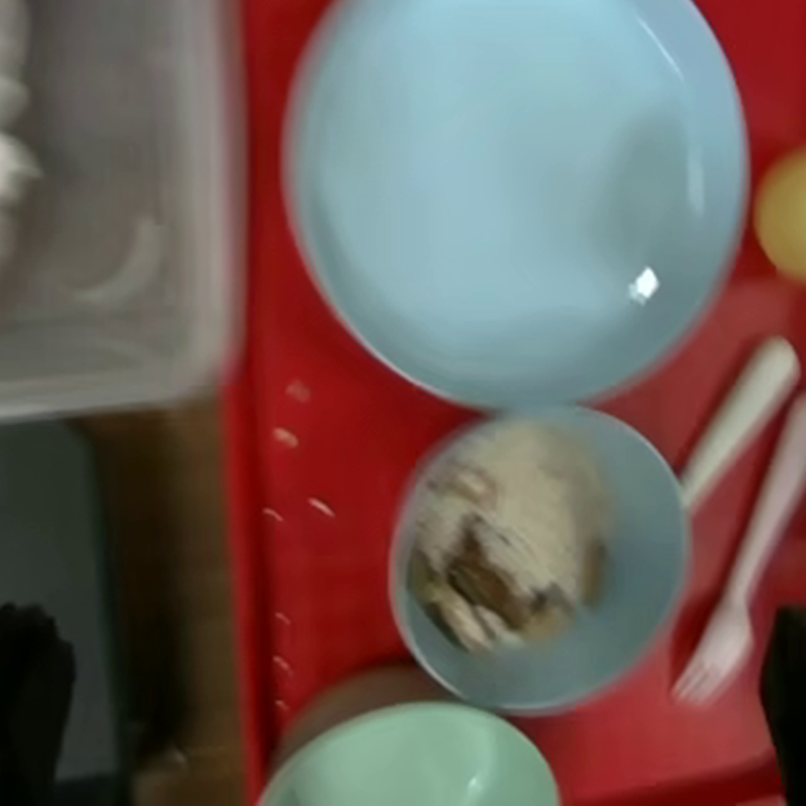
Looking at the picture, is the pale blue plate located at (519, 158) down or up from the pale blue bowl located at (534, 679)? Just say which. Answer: up
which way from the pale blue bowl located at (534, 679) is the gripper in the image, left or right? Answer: left
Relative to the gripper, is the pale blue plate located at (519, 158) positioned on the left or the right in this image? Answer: right
